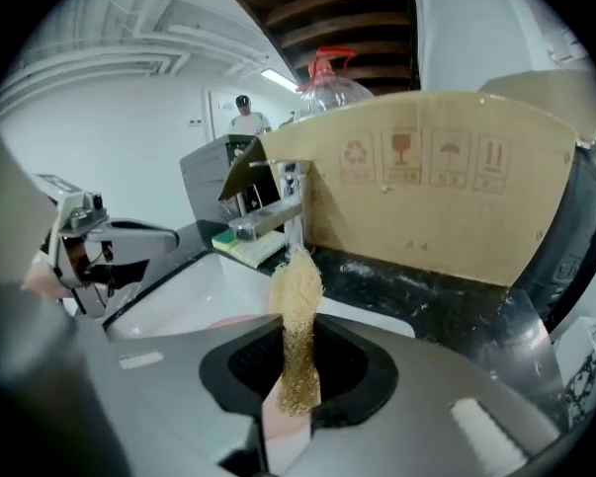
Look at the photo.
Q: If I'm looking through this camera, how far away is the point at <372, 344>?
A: 5.5 cm
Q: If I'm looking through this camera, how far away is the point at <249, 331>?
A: 7.0 cm
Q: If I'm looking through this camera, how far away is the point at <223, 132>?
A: 200.9 cm
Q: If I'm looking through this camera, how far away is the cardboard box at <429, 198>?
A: 15.5 cm
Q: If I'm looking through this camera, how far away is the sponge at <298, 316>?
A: 8.8 cm
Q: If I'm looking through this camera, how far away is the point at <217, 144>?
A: 48.3 cm
